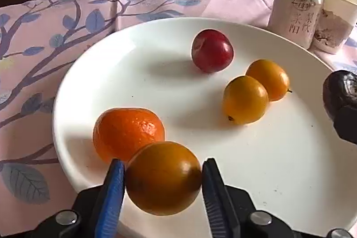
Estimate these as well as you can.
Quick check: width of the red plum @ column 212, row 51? 3.9 centimeters
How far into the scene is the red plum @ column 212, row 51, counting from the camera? 24.1 centimeters
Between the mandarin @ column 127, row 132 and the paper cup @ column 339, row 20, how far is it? 30.7 centimeters
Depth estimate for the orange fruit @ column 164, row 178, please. 10.8 centimeters
